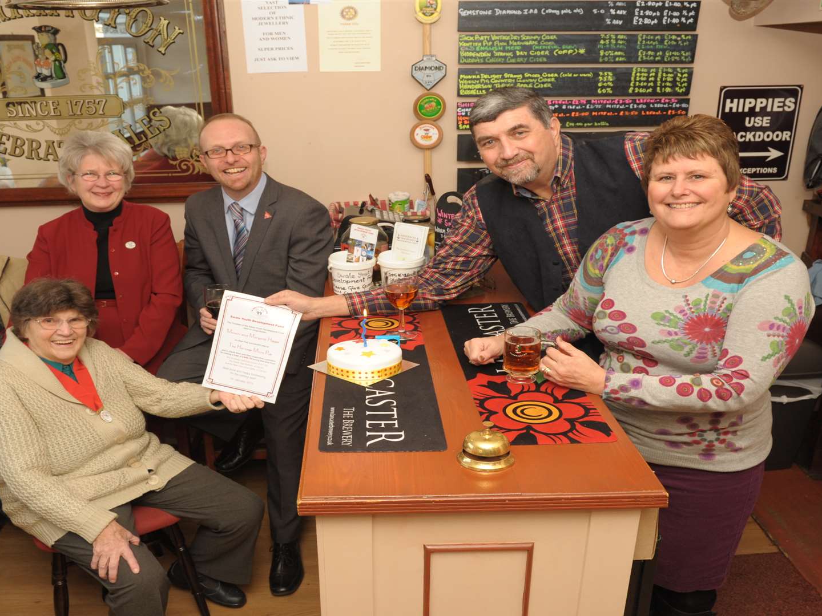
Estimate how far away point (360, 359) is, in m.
1.854
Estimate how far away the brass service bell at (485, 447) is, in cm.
144.0
